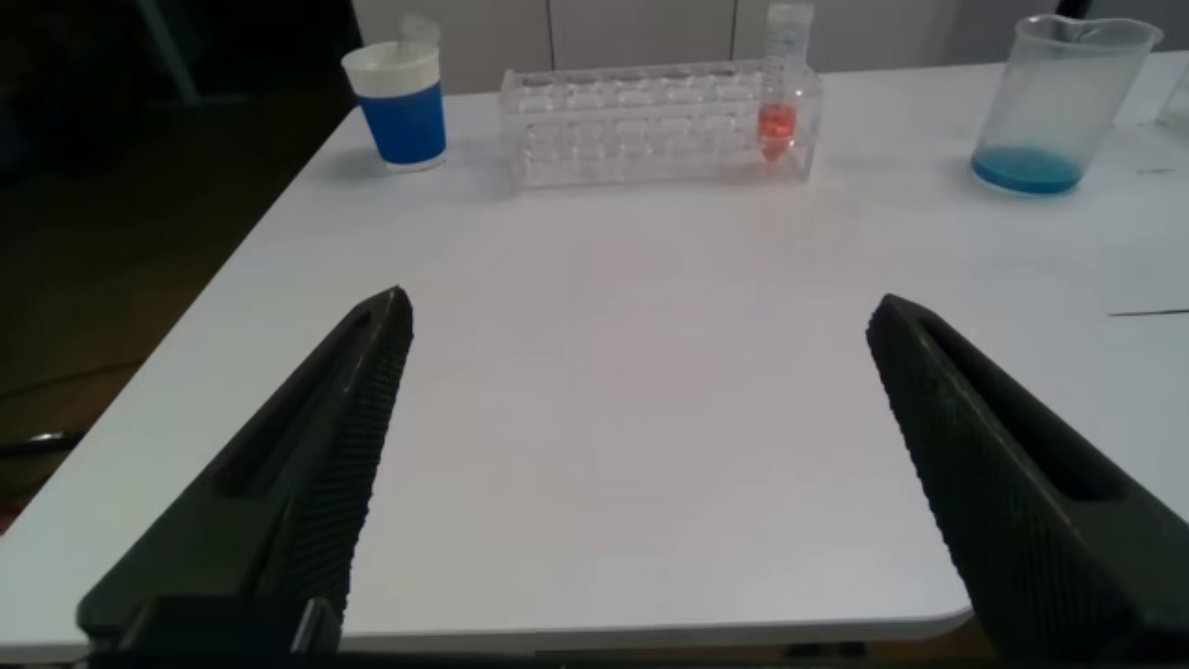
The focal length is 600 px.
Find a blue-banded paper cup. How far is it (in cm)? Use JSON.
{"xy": [394, 73], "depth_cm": 46.4}
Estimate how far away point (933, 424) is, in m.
0.098
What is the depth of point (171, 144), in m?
2.643
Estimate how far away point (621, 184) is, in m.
0.479
